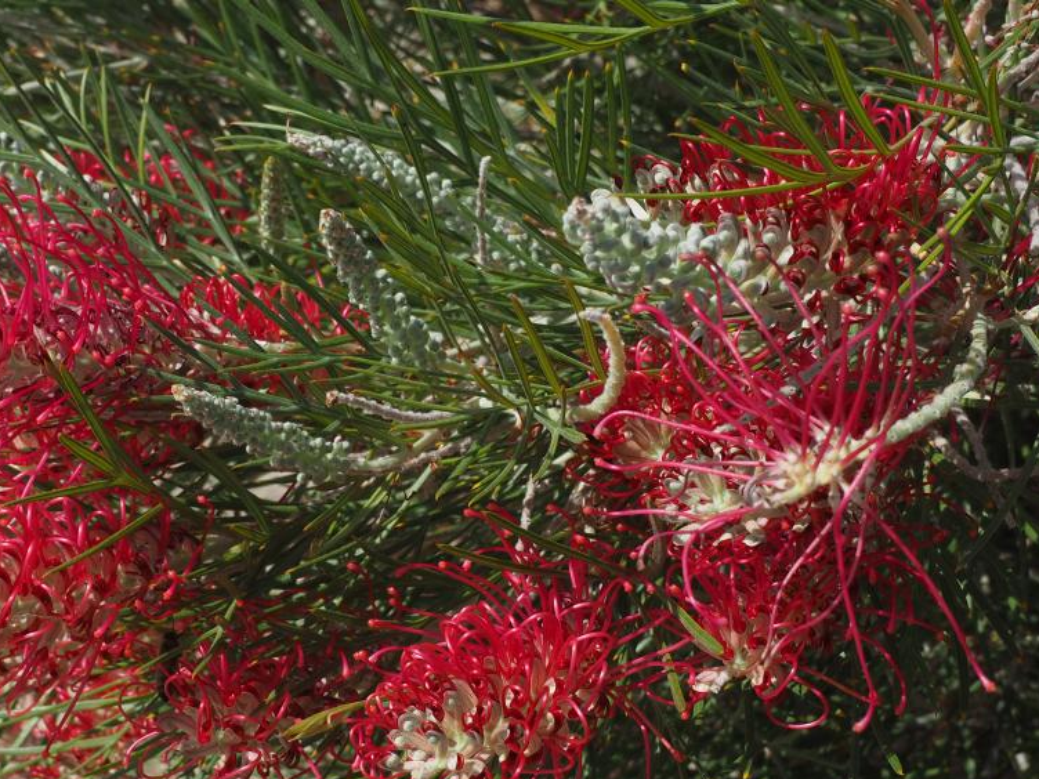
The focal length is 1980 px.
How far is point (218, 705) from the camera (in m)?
0.700
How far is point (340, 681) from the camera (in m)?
0.712
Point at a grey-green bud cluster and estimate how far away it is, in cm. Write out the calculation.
Pixel: (438, 189)
Edge pixels: (292, 131), (538, 258)
Apparent span = sqrt((538 - 292)^2 + (258 - 131)^2) = 277 px
True span: about 9.5 cm
Depth = focal length * true span / apparent span = 1980 * 9.5 / 277 = 67.9 cm
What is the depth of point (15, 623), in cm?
64.8
